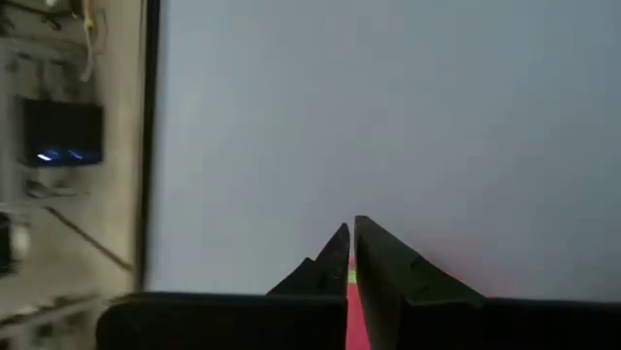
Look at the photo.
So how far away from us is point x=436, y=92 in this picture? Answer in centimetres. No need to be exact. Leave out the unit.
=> 22
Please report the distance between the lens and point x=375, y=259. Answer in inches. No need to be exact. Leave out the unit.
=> 3
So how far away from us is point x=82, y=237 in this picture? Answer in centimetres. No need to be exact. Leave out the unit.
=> 257
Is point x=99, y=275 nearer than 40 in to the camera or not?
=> No
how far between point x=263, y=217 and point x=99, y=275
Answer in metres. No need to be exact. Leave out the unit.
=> 2.92
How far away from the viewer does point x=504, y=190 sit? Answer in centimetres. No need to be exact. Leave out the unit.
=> 20
